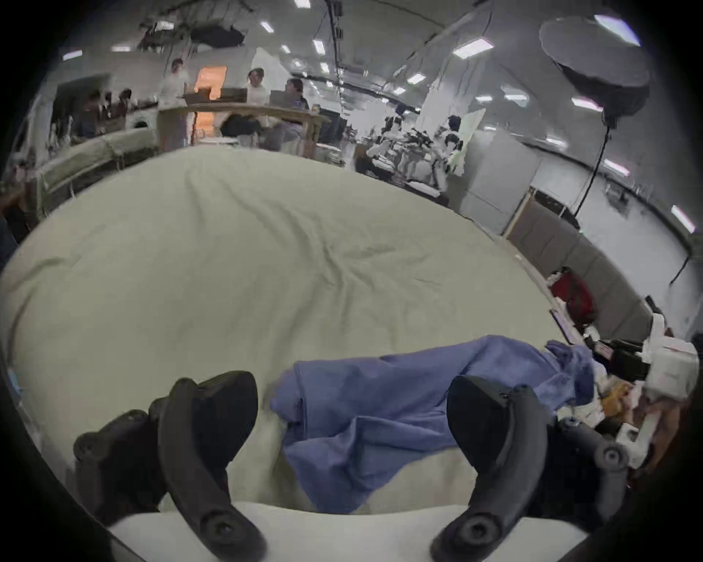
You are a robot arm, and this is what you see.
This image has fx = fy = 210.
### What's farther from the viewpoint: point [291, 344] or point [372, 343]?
Point [372, 343].

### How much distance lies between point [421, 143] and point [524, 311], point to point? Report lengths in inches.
119.6 in.

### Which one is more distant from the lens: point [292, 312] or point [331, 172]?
Point [331, 172].

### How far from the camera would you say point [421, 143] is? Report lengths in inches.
99.5 in.

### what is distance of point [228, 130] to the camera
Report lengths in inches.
63.5 in.

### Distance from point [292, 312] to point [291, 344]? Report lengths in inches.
1.5 in.

